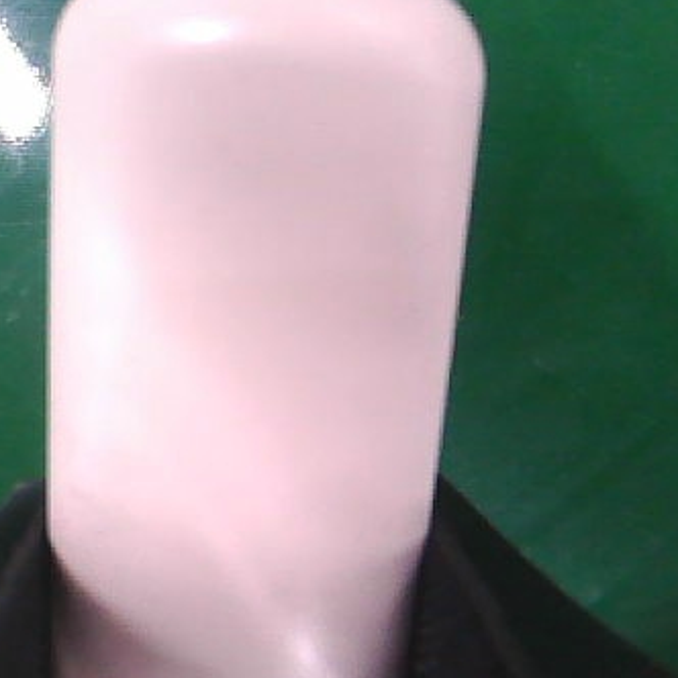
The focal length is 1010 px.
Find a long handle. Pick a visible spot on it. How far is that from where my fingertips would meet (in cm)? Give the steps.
Where the fingertips would meet: pixel (225, 552), depth ≈ 12.0 cm
Long handle: pixel (266, 129), depth ≈ 9.0 cm
Forward = object depth - fingertip depth = 9.0 - 12.0 = -3.0 cm
Right of the fingertips ≈ 0.4 cm
Down from the fingertips ≈ -4.5 cm
Distance = √(forward² + right² + down²) = √((-3.0)² + 0.4² + (-4.5)²) = 5.4 cm
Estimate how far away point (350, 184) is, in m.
0.092
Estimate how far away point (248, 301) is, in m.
0.093
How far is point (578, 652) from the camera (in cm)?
8.5
